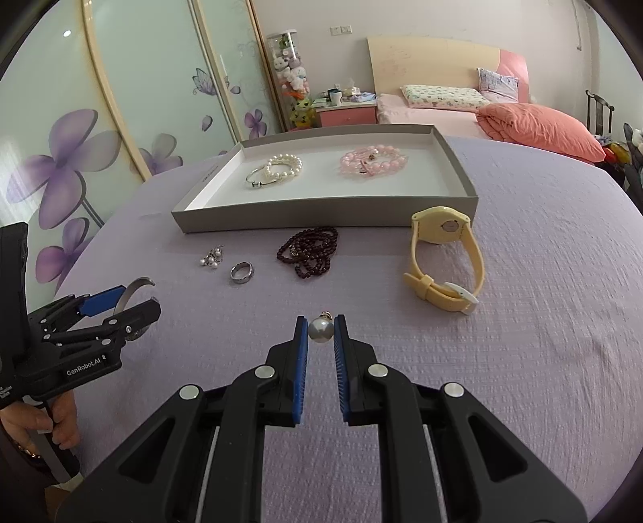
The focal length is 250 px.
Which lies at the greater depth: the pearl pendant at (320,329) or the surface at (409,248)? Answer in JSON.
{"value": "surface at (409,248)"}
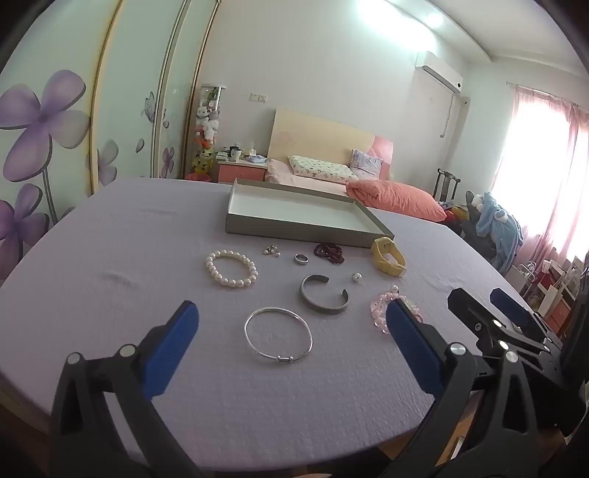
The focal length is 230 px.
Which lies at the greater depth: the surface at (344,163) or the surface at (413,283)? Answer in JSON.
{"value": "surface at (344,163)"}
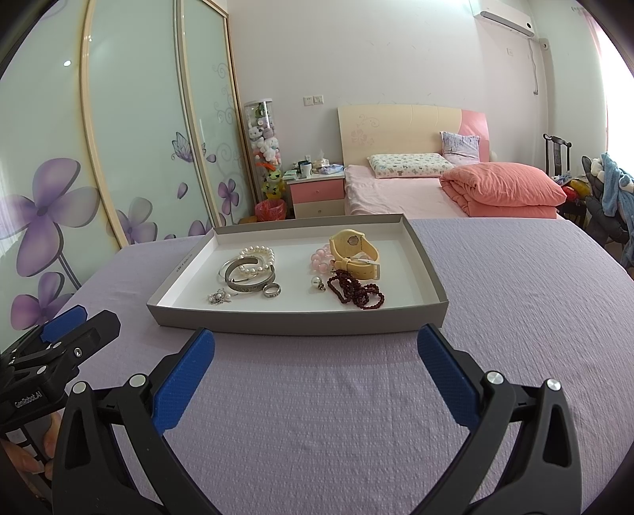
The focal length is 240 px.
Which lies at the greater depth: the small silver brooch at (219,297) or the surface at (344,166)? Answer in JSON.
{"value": "surface at (344,166)"}
